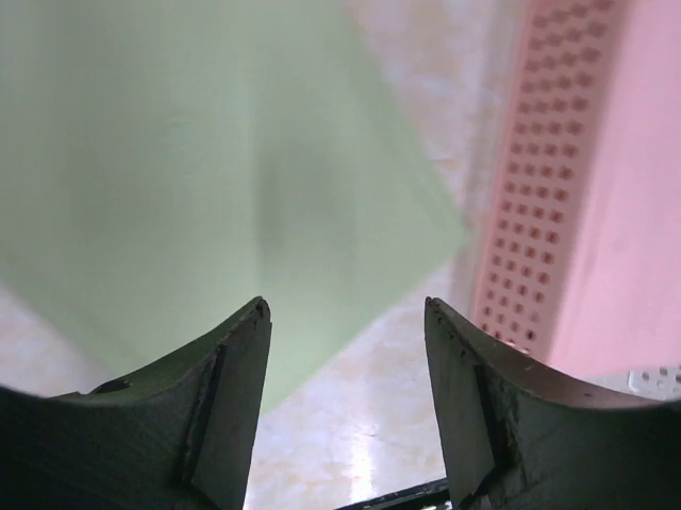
**Find out if the spot at 483,62 is farther than 20 cm from the camera
Options: No | Yes**
Yes

**I need to know: is the spot at 445,147 nearer the camera than the spot at 90,78 is?
Options: No | Yes**
No

**how about the spot at 422,74, is it farther than 10 cm from the camera
Options: No | Yes**
Yes

**What is the distance between the camera and the spot at 400,106?
Options: 12 cm | 29 cm | 18 cm**
29 cm

**Distance of the spot at 248,90 from the lens?
Options: 26 cm | 13 cm | 6 cm**
26 cm

**Give me the range from the camera to the spot at 566,175.
Options: 6 cm | 3 cm | 13 cm | 28 cm**
28 cm

